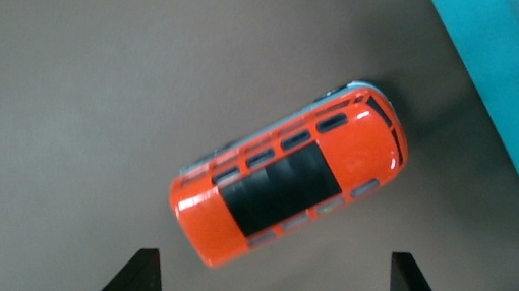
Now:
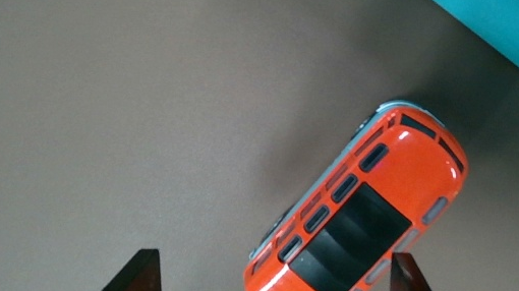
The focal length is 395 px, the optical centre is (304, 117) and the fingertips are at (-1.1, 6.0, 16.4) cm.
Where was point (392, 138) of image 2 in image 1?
[353, 113]
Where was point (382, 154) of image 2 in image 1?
[340, 123]
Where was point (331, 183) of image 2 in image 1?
[284, 132]
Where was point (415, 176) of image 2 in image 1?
[360, 153]
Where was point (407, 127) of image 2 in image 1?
[370, 108]
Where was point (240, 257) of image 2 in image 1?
[171, 169]
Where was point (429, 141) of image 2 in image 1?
[384, 128]
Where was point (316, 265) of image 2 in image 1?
[245, 197]
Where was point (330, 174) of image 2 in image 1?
[286, 123]
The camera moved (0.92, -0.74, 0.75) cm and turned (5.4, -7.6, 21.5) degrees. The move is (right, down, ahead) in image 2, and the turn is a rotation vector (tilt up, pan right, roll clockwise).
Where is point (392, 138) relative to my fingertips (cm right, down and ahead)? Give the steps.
Match in image 1: (353, 113)
Lens distortion: small
With the camera's turn undone = (353, 113) rotated by (-5.4, 7.6, -21.5) degrees = (408, 122)
Shift in x = 408 - 392 = 16 px
Pixels from centre = 408 - 304 = 104 px
Depth = (focal length · move right - pixels from centre · move ahead) / shift = (395 · 0.92 - 104 · 0.75) / 16 = (363.4 - 78) / 16 = 285.4 / 16 = 17.8 cm
Right of the camera = (x - centre x) · depth / focal length = (392 - 304) · 17.8 / 395 = 4.0 cm
Down from the camera = (y - centre y) · depth / focal length = (138 - 117) · 17.8 / 395 = 0.9 cm
Offset = (right, down, depth) - fingertips = (4.0, 0.9, 17.8) - (-1.1, 6.0, 16.4) = (5.1, -5.1, 1.4) cm
Between the fingers? no
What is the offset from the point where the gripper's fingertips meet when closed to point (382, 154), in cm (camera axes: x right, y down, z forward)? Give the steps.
Match in image 1: (340, 123)
Lens distortion: small
With the camera's turn undone = (340, 123) rotated by (-5.4, 7.6, -21.5) degrees = (400, 136)
Shift in x = 400 - 382 = 18 px
Pixels from centre = 400 - 304 = 96 px
Depth = (focal length · move right - pixels from centre · move ahead) / shift = (395 · 0.92 - 96 · 0.75) / 18 = (363.4 - 72) / 18 = 291.4 / 18 = 16.2 cm
Right of the camera = (x - centre x) · depth / focal length = (382 - 304) · 16.2 / 395 = 3.2 cm
Down from the camera = (y - centre y) · depth / focal length = (154 - 117) · 16.2 / 395 = 1.5 cm
Offset = (right, down, depth) - fingertips = (3.2, 1.5, 16.2) - (-1.1, 6.0, 16.4) = (4.3, -4.5, -0.2) cm
Between the fingers? no
